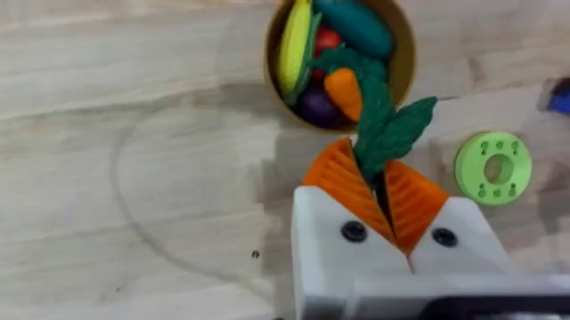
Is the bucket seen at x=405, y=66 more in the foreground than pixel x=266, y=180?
Yep
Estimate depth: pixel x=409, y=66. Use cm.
33.1cm
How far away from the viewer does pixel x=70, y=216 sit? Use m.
0.376m
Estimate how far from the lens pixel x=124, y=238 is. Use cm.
37.9cm
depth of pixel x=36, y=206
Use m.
0.375m
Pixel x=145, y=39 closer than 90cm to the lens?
Yep
